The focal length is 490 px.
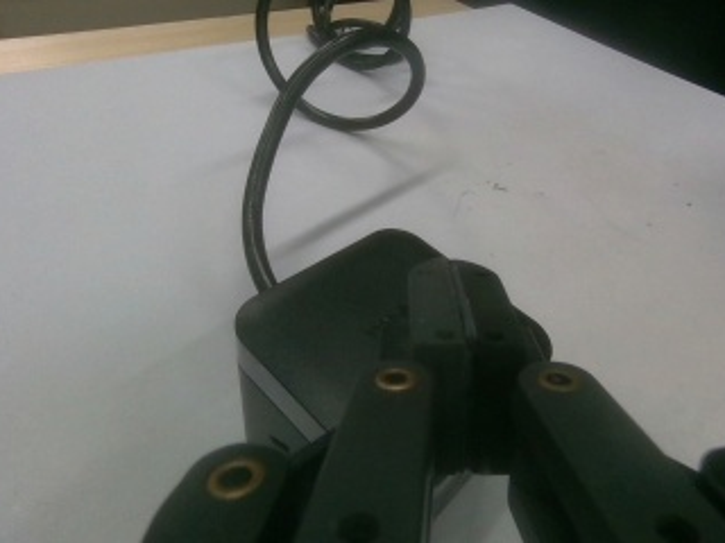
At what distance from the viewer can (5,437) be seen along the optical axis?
0.14 meters

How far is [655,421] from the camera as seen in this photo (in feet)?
0.56

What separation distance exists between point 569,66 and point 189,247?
375mm

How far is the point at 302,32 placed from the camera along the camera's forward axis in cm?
38.6

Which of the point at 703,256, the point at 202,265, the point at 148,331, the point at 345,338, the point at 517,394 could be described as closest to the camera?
the point at 517,394

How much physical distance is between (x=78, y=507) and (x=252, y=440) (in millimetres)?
53

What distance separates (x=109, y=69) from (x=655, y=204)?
334 mm

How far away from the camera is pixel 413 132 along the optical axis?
11.82 inches

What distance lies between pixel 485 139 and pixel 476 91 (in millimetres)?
68

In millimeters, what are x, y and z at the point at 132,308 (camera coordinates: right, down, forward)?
(-81, 13, 181)

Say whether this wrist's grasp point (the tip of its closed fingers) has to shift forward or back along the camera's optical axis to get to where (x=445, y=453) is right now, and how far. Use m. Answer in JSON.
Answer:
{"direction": "back", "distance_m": 0.035}

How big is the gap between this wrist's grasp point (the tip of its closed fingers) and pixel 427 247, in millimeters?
28

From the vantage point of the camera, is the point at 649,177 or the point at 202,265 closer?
the point at 202,265

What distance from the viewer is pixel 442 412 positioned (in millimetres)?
76

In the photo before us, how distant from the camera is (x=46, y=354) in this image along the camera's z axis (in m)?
0.17

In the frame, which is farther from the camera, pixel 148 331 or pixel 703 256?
pixel 703 256

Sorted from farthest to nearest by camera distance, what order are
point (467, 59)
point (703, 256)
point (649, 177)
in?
point (467, 59) > point (649, 177) > point (703, 256)

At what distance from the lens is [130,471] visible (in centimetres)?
14.2

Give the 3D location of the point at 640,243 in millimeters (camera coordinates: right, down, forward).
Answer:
(147, -15, 249)

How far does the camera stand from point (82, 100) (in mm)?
274

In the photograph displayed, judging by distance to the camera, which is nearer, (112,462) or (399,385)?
(399,385)

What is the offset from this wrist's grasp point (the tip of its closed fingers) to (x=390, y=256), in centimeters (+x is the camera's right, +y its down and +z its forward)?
(-1.1, -1.1, 1.9)

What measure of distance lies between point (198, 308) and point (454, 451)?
0.13 m

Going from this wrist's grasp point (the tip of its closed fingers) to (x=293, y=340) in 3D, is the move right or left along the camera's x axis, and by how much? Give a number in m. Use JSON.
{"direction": "left", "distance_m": 0.033}

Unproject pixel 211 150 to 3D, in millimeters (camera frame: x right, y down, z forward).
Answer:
(-76, -62, 257)

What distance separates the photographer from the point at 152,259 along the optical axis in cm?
19.9

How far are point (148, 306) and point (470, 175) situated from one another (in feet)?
0.58
